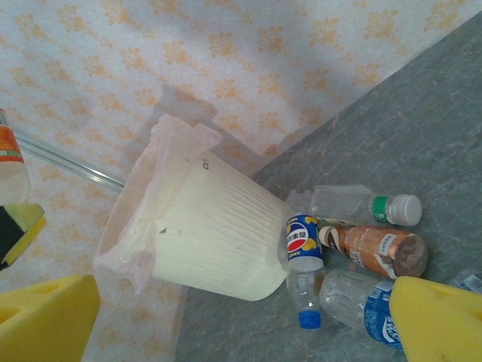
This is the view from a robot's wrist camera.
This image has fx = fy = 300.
[request] How far ahead of the fingertips is the smeared blue label at 380,327, measured along the gripper's pointing direction? [centimeters] Leave out the unit.
[reply] 14.3
[request] In the gripper frame, how far must I translate up or down so I'm aligned with the smeared blue label at 380,327? [centimeters]
[reply] down by 20.8
[request] Estimate the left/right move needed to align the gripper with the smeared blue label at 380,327. [centimeters]
[reply] right by 14.6
